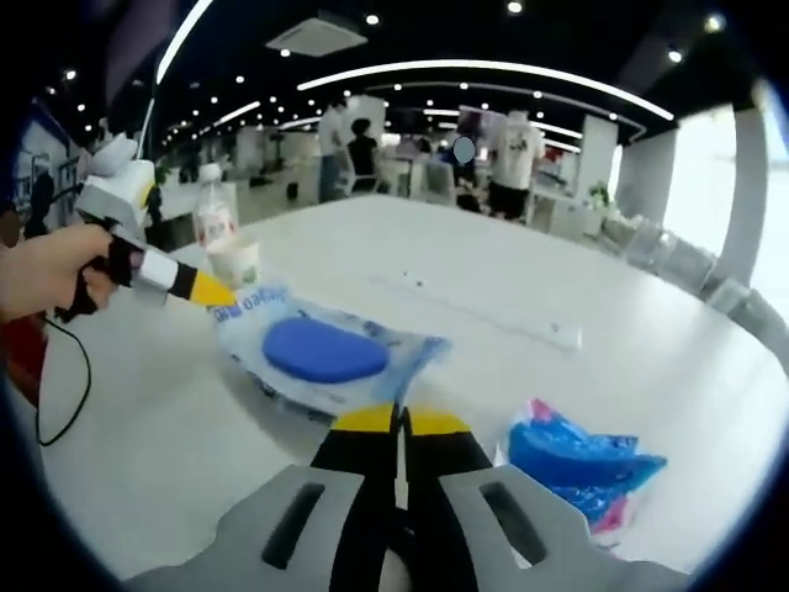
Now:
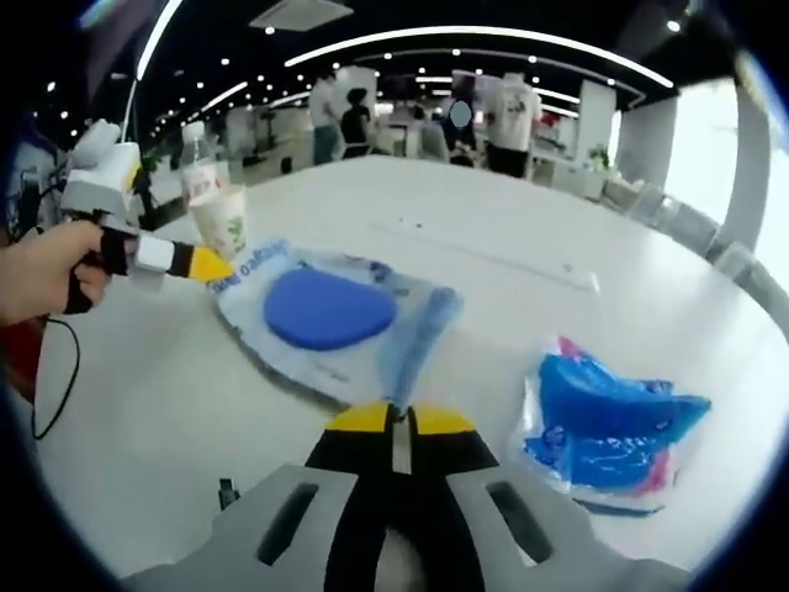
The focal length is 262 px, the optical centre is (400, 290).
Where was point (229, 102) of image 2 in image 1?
[241, 120]
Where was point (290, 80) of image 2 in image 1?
[301, 104]
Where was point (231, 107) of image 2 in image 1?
[242, 125]
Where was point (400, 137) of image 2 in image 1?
[405, 170]
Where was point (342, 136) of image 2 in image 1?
[352, 167]
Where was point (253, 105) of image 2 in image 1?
[264, 125]
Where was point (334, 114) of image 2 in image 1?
[341, 143]
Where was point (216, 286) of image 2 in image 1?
moved
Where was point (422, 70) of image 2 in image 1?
[430, 103]
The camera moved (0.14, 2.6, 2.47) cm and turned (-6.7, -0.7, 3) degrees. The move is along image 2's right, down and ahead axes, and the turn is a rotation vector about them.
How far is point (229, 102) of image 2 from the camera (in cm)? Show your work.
Same point in image 1: (241, 120)
Lens distortion: too large to triangulate
Estimated depth ~ 322.6 cm
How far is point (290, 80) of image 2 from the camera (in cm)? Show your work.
Same point in image 1: (301, 104)
Lens distortion: too large to triangulate
Estimated depth ~ 347.9 cm
